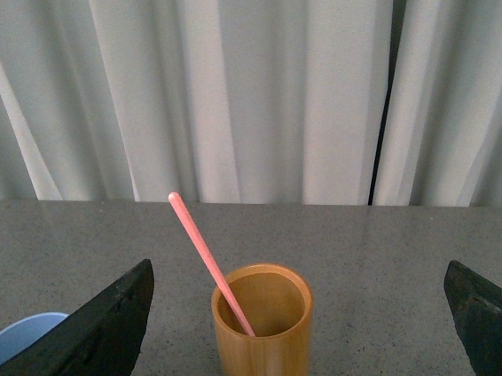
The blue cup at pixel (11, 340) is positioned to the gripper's left.
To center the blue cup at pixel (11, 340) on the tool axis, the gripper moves 20.8 cm left and 17.2 cm down.
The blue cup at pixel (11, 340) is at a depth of 27.8 cm.
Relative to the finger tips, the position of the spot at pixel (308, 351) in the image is lower.
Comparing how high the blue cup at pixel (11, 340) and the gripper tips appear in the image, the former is lower.
